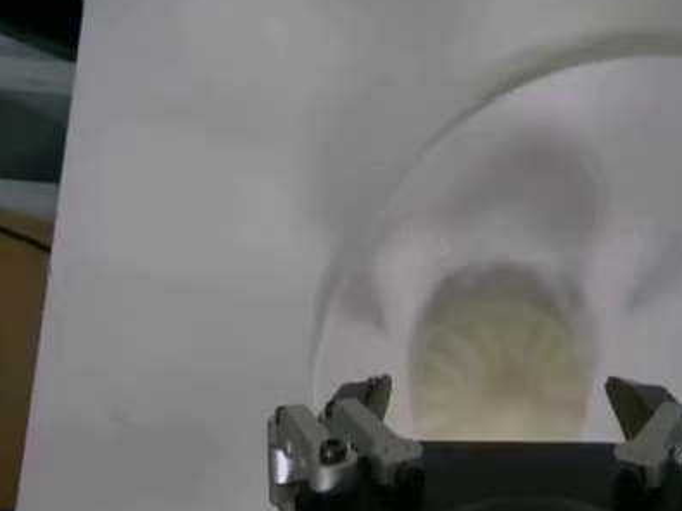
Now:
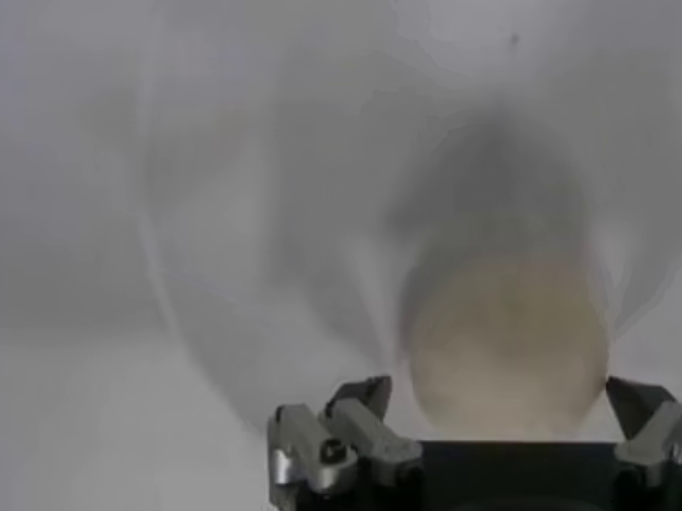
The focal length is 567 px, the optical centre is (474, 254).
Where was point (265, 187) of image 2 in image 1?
[406, 404]
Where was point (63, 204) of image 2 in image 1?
[236, 400]
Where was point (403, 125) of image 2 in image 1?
[530, 358]
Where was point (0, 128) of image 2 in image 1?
[199, 333]
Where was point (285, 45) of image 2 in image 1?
[439, 287]
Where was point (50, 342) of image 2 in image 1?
out of view
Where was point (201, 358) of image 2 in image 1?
out of view
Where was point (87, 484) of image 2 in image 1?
out of view
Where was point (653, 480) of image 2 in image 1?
on the gripper
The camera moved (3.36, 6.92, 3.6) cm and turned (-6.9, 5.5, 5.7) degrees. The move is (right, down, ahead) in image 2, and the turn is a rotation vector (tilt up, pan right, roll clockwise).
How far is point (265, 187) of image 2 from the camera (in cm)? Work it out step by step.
Same point in image 1: (406, 404)
Lens distortion: small
Without the rotation = (406, 404) rotated by (6.9, -5.5, -5.7) degrees = (364, 343)
Disparity in y = 343 - 187 = 156 px
Pixels from centre = 343 - 254 = 89 px
Depth = (focal length * move down - pixels from centre * move ahead) / disparity = (567 * 6.92 - 89 * 3.6) / 156 = (3923.64 - 320.4) / 156 = 3603.24 / 156 = 23.1 cm
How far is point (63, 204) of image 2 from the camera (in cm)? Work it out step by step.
Same point in image 1: (236, 400)
Lens distortion: small
Without the rotation = (236, 400) rotated by (6.9, -5.5, -5.7) degrees = (189, 360)
Disparity in y = 360 - 204 = 156 px
Pixels from centre = 360 - 254 = 106 px
Depth = (focal length * move down - pixels from centre * move ahead) / disparity = (567 * 6.92 - 106 * 3.6) / 156 = (3923.64 - 381.6) / 156 = 3542.04 / 156 = 22.7 cm
